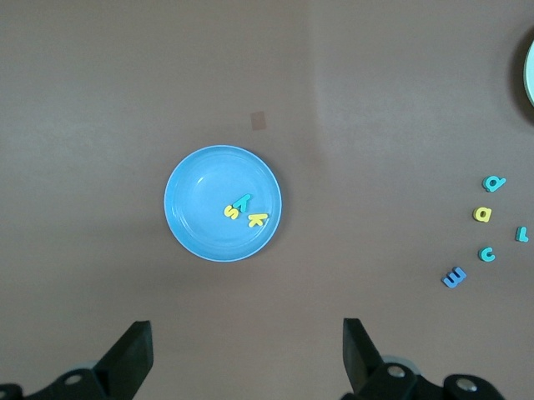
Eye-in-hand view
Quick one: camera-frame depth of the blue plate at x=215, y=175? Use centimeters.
55.4 cm
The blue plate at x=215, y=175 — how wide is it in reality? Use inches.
7.7 in
